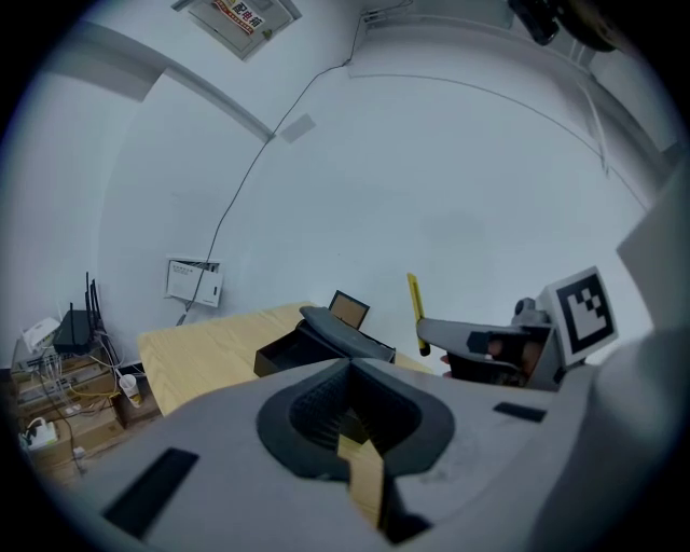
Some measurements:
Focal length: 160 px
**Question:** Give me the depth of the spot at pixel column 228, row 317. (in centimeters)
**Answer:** 37.4 centimeters

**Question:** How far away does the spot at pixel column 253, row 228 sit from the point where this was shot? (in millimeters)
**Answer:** 832 millimeters

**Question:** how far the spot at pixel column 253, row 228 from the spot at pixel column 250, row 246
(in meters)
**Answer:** 0.106 meters

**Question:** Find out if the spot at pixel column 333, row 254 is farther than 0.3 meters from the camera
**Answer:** Yes

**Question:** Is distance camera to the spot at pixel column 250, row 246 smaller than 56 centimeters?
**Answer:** No

